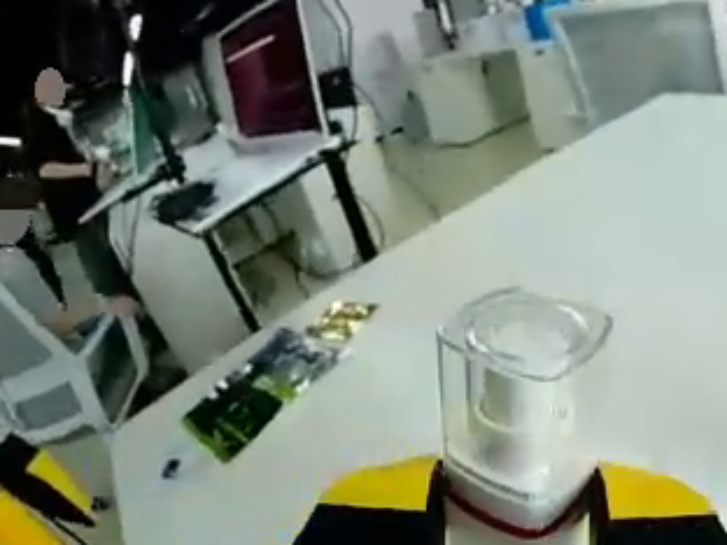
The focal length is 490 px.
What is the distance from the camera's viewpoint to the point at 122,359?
1414 mm

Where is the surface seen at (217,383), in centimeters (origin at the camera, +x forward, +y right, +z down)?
(50.0, -15.9, 11.5)

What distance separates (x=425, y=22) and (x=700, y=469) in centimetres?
413.3

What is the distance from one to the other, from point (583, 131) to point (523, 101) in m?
2.79

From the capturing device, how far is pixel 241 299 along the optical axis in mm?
1683

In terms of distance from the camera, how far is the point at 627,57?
933mm

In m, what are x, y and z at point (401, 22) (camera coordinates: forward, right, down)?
(4.182, 0.244, -2.312)

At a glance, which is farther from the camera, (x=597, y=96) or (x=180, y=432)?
(x=597, y=96)

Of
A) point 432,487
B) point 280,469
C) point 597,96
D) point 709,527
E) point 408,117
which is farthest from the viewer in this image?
point 408,117

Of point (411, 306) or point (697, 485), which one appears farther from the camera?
point (411, 306)

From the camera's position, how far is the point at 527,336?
0.281ft

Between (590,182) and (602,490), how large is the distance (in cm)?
59.6

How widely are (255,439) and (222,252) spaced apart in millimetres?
1326

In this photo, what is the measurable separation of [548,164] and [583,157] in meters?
0.06

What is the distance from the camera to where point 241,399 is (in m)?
0.45

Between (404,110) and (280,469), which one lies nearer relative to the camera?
(280,469)

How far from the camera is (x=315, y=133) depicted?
0.71 meters

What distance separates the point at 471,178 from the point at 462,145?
35.66 inches

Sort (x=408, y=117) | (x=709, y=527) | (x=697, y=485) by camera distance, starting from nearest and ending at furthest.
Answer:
(x=709, y=527) → (x=697, y=485) → (x=408, y=117)

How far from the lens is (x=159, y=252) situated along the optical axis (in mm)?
1722

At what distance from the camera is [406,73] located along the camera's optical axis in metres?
4.07

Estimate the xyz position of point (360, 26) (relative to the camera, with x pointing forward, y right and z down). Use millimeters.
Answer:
(4133, -144, -2211)

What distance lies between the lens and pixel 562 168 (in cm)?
67.2
